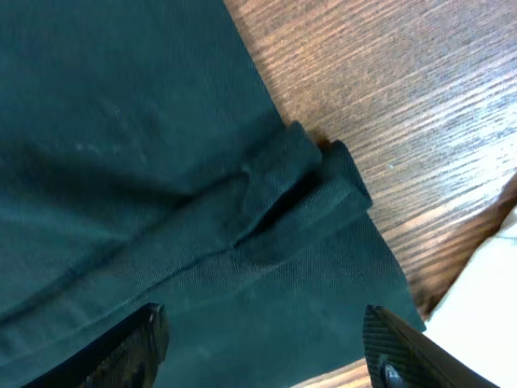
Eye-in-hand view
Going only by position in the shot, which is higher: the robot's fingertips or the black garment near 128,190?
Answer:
The black garment near 128,190 is higher in the shot.
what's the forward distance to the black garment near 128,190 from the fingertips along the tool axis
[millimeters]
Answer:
In the gripper's forward direction, the gap from the tips to the black garment near 128,190 measures 59 mm.
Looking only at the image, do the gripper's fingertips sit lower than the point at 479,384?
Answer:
No.
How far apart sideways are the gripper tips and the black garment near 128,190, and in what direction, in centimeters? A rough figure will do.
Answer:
The horizontal offset in the image from the tool tip to the black garment near 128,190 is 6 cm to the left.
